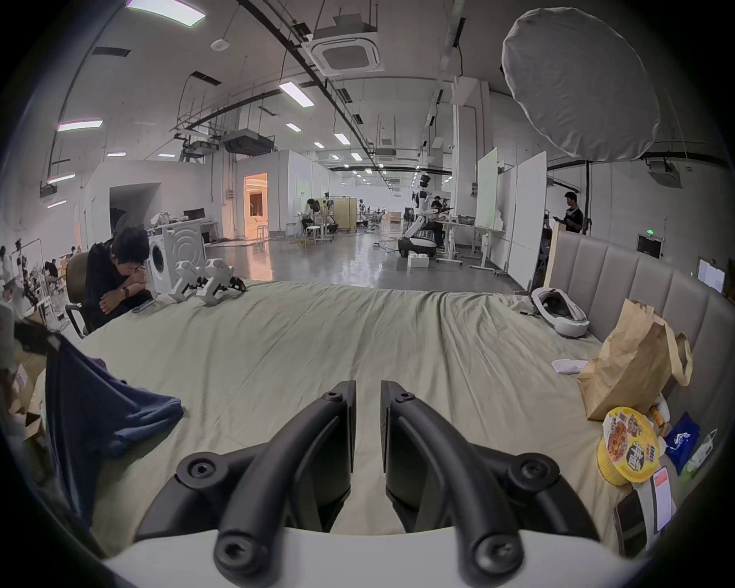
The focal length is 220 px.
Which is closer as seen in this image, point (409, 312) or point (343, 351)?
point (343, 351)

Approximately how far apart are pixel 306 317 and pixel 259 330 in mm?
153

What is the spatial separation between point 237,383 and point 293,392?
12.8 centimetres

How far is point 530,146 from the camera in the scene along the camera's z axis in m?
4.470

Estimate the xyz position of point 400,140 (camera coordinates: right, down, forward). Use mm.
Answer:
(1081, -5087, 6001)

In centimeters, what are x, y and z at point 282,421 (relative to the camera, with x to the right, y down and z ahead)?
(-14.3, 21.4, 31.1)

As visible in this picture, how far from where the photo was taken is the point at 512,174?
100.94 inches

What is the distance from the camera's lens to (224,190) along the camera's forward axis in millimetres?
5534

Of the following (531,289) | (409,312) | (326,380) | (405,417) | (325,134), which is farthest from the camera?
(325,134)

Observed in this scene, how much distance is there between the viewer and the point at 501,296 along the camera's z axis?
87.2cm

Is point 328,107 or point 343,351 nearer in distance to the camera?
point 343,351

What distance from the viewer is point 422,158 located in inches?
236.12

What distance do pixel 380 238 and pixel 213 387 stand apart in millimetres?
5792

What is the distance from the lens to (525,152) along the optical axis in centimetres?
459.5

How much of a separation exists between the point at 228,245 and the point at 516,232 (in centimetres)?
681.9

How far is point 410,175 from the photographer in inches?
239.77

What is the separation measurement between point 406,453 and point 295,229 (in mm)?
6959

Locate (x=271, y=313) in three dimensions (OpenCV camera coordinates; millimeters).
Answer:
(-324, 64, 688)

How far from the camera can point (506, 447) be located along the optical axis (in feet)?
0.827

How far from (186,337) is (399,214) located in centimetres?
651.4

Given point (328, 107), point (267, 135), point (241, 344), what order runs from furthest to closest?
point (267, 135)
point (328, 107)
point (241, 344)

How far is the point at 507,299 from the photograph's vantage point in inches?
33.17

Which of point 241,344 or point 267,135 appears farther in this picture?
point 267,135
